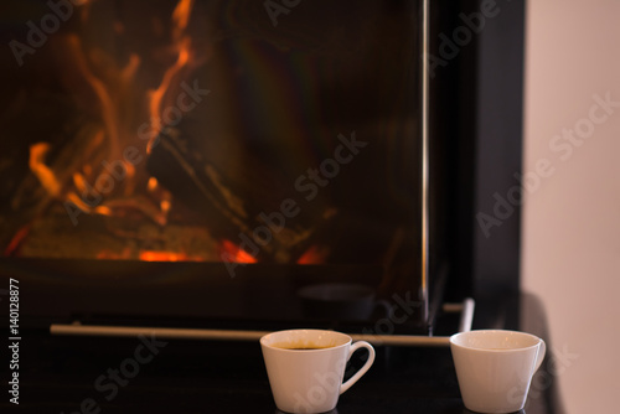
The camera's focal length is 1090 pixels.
What's the 3D distance the cup rim at (306, 330) to the mug handle at (363, 367)? I need it in m. Number only.
=> 0.07
How much is the distance from the metal trim at (251, 335) to the spot at pixel (368, 210)? I need it in m. Number only.
=> 0.19
Give the depth of the cup rim at (306, 330) relative to the camera. I need it in m. Number only.
=> 1.08
Give me the depth of the spot at pixel (368, 210). I need it in m. Number only.
=> 1.16
Please report the distance between the lens and the mug handle at (363, 367). I need it in m. Number only.
=> 1.07
Pick the nearer of the metal trim at (251, 335) and the spot at pixel (506, 25).
=> metal trim at (251, 335)
Distance from camera to the spot at pixel (585, 294): does it exceed 1 meter?
=> Yep.
